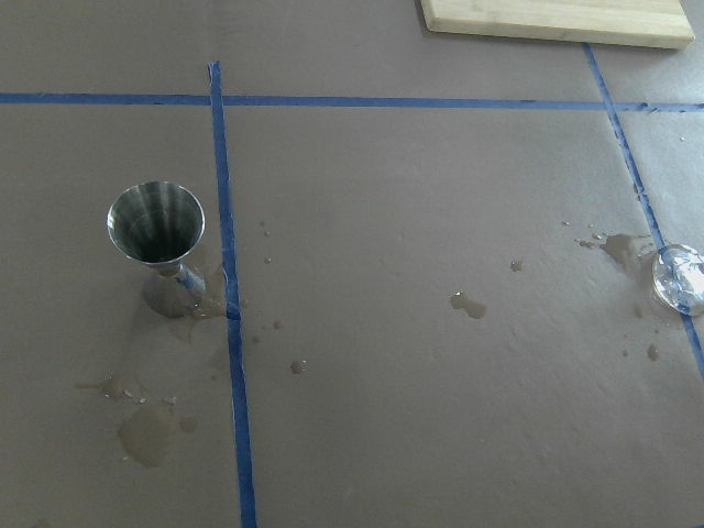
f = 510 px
Figure out whether the point at <254, 300> or the point at <553, 276> is nearer the camera. the point at <254, 300>
Guess how far the point at <509, 190> is from the lens. ~46.9 centimetres
Of the point at <524, 321> and the point at <50, 222>, which one is farther from the camera? the point at <524, 321>
What's the camera depth reading for the point at <567, 404>? ~40.7 centimetres
I want to know how far the point at <133, 408> is from the camera. ~33.7 centimetres
Length of the straight line joining the point at <524, 321> and the point at <567, 404>? ~7.2 centimetres
